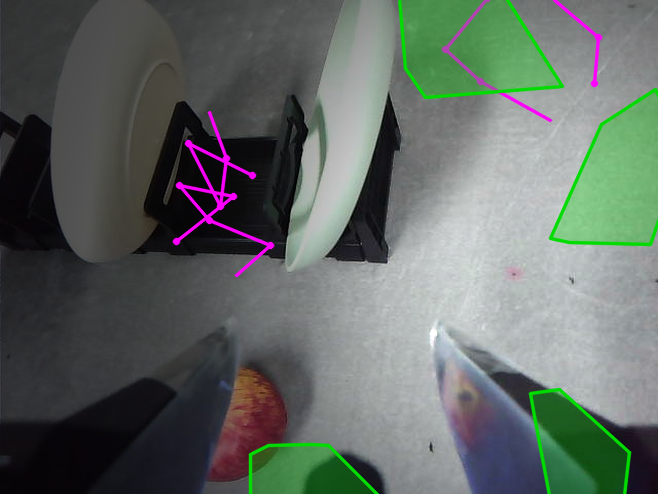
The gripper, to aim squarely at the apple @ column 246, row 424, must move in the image down.
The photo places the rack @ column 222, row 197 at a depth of 43.1 centimeters.
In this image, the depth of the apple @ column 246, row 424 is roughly 28.3 centimeters.
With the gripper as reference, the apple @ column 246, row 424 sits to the left.
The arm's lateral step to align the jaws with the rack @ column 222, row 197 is 10.6 centimeters left.
